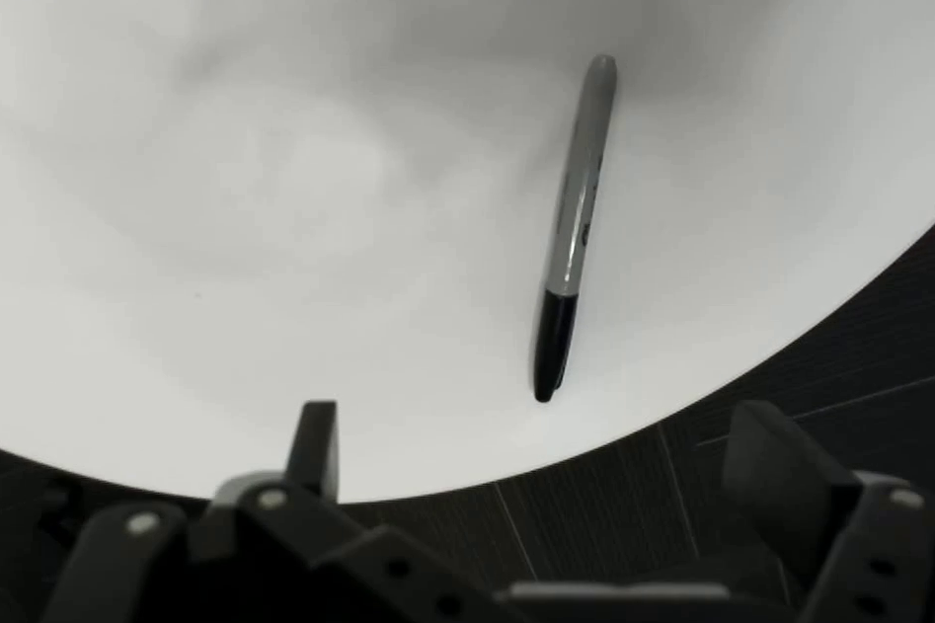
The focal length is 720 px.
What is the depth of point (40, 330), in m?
0.307
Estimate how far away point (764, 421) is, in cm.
14.5
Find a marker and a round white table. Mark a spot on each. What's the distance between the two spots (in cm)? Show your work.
Marker: at (576, 232), depth ~ 27.5 cm
Round white table: at (103, 285), depth ~ 29.6 cm
Gap in the image plane ~ 18.9 cm
Depth gap = 29.6 - 27.5 = 2.1 cm
Straight-line distance = sqrt(gap in the image plane**2 + depth gap**2) = sqrt(18.9**2 + 2.1**2) = 19.0 cm
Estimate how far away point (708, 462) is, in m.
1.182
